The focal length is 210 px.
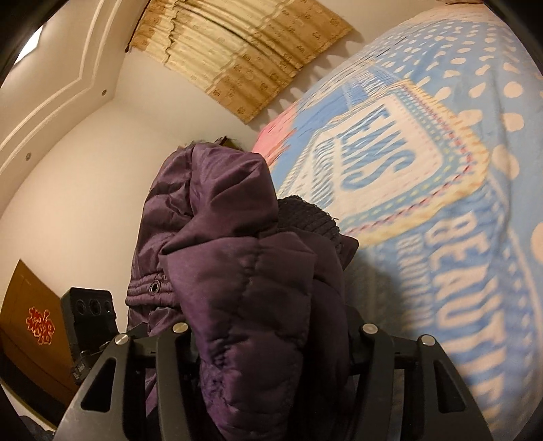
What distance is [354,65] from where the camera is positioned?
1.869 ft

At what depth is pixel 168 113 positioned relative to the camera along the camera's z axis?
6.430 ft

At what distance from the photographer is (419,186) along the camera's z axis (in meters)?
0.152

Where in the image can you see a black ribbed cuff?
(305, 217)

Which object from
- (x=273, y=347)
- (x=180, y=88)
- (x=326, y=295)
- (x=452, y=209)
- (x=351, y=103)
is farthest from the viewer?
(x=180, y=88)

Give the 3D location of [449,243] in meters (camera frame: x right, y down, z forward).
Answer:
(0.122, 0.006, 0.107)

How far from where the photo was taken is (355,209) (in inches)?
8.19

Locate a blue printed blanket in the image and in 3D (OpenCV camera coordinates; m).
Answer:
[441,170], at (0.149, -0.057, 0.135)

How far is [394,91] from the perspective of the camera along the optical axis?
25.7 cm

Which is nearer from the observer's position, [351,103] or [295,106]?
[351,103]

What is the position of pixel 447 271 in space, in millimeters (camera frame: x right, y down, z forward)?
(113, 24, 100)

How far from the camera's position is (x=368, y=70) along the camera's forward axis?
41.9 cm

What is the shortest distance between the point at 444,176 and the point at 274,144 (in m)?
0.662

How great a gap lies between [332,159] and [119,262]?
1.921 metres

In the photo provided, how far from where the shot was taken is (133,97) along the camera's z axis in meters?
1.766

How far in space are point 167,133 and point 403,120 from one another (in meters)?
2.717

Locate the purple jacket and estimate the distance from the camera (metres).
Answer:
[238, 271], 0.074 metres

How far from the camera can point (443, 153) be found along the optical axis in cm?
13.8

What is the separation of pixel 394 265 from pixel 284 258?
0.347 feet

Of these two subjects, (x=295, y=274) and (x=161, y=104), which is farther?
(x=161, y=104)

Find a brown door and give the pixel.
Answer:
(31, 322)
